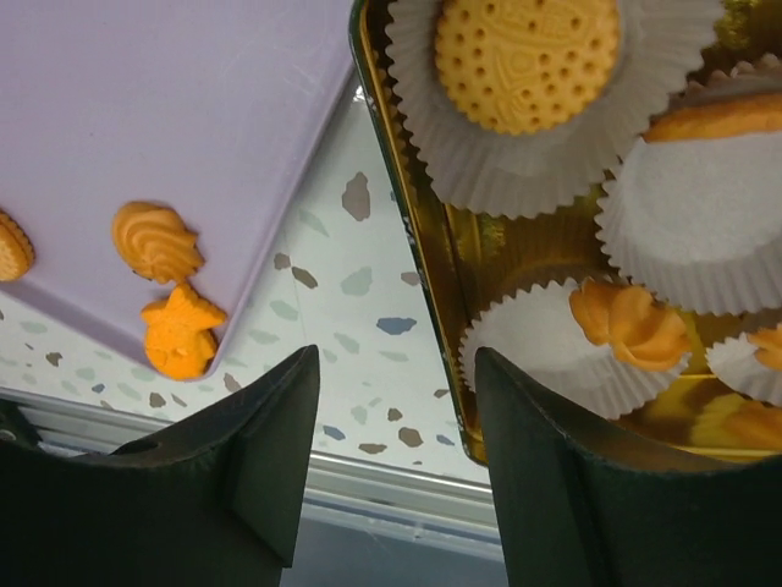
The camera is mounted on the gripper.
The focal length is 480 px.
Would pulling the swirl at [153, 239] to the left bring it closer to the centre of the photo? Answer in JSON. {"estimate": "no"}
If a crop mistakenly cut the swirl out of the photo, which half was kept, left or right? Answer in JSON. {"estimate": "right"}
